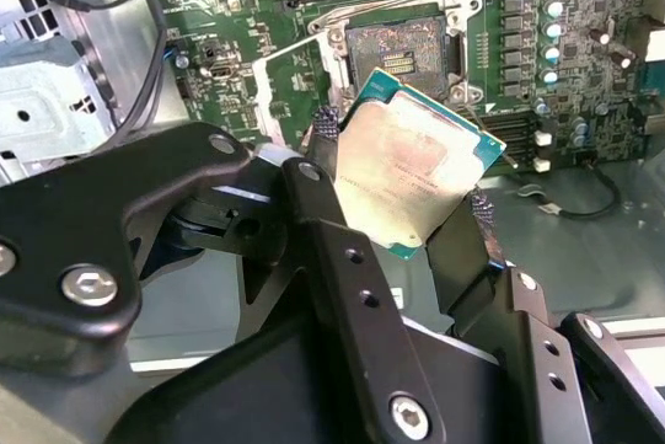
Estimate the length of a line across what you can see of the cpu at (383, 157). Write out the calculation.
Real span ≈ 4.0 cm
Edge pixels: (341, 132), (458, 203)
Span in the image = √((458 − 341)² + (203 − 132)²) = 137 px
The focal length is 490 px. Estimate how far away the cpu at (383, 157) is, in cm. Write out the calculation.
Depth = focal length × real span ÷ span in the image = 490 × 4.0 ÷ 137 = 14.3 cm
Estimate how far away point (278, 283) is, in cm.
9.5
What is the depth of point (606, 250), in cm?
27.5
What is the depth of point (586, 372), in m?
0.101
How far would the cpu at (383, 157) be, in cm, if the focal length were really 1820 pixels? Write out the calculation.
Depth = focal length × real span ÷ span in the image = 1820 × 4.0 ÷ 137 = 53.1 cm
